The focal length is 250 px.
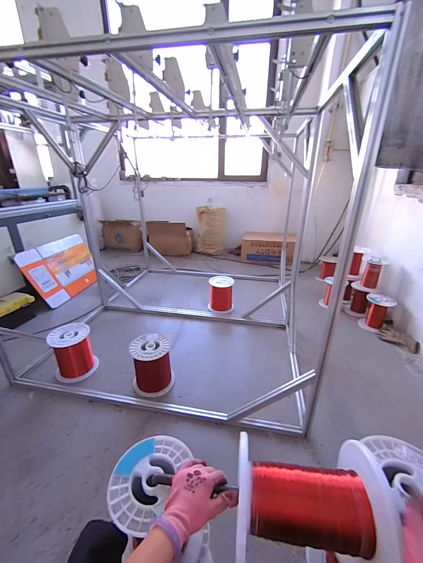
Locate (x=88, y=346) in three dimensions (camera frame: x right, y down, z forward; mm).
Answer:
(-652, 344, 1300)

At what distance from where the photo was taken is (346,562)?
0.53 meters

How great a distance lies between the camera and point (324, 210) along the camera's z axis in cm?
233.0

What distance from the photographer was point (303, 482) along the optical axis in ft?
1.42

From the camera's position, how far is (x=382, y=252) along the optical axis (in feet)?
6.10

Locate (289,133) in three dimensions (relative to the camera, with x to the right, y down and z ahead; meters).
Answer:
(0.604, -1.152, 1.915)

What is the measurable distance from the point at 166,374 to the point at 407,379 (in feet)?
3.94

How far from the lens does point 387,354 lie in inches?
55.51

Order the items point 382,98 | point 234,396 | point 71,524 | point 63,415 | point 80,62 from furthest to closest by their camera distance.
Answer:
point 234,396 → point 63,415 → point 80,62 → point 71,524 → point 382,98

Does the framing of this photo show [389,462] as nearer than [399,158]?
Yes

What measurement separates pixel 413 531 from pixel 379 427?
3.041 feet

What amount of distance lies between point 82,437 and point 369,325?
1.75 meters

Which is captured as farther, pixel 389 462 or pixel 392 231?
pixel 392 231

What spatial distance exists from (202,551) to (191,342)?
1104 mm

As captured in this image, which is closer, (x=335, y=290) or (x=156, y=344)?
(x=335, y=290)

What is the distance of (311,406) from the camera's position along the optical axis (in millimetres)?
948

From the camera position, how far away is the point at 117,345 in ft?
5.12

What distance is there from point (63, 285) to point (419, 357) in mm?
2512

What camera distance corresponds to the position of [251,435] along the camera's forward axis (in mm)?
980

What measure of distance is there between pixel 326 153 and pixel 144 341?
2298 millimetres

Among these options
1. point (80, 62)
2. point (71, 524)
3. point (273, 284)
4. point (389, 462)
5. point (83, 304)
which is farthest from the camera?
point (273, 284)

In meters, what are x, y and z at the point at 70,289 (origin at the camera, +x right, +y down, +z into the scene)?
(-1.204, 0.070, 2.096)

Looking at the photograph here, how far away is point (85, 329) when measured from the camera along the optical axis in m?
1.31
